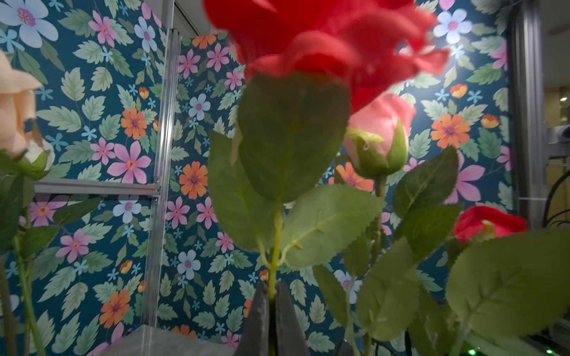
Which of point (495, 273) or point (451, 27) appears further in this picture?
point (451, 27)

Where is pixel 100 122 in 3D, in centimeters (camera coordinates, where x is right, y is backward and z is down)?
(-44.2, -50.8, -13.9)

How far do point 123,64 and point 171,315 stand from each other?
74.0cm

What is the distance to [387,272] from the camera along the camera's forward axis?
12.0cm

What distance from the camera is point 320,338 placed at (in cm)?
55.8

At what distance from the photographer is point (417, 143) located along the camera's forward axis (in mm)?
534

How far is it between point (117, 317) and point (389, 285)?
75.3cm

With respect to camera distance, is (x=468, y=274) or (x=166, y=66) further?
(x=166, y=66)

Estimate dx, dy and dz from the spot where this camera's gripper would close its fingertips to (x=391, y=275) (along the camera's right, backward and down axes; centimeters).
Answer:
(7.2, -2.5, 0.3)

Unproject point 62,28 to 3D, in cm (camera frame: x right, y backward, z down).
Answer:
(-45.0, -42.4, -30.4)

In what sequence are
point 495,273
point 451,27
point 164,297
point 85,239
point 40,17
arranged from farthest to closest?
1. point 164,297
2. point 451,27
3. point 85,239
4. point 40,17
5. point 495,273

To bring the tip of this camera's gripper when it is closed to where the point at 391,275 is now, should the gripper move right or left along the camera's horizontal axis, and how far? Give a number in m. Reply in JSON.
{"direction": "right", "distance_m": 0.071}

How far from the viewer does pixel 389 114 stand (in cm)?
13.8

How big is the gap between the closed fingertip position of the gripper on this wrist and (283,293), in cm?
1.5

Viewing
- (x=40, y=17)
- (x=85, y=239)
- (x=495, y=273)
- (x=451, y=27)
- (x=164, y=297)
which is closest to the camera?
(x=495, y=273)

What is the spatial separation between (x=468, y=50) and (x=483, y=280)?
664 millimetres

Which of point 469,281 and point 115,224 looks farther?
point 115,224

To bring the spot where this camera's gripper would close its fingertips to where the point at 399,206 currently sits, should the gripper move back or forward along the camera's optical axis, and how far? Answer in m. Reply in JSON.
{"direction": "forward", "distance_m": 0.054}

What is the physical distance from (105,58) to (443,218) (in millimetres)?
733

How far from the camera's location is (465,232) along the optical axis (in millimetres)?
188

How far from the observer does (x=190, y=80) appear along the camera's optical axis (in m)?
0.715

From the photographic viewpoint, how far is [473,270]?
5.15 inches

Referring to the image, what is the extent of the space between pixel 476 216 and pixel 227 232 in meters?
0.241

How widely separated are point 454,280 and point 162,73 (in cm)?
86.9

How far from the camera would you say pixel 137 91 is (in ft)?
1.990

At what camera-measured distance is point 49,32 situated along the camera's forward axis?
0.404 m

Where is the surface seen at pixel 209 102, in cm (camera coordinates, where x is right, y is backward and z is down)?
(-22.1, -68.9, -25.2)
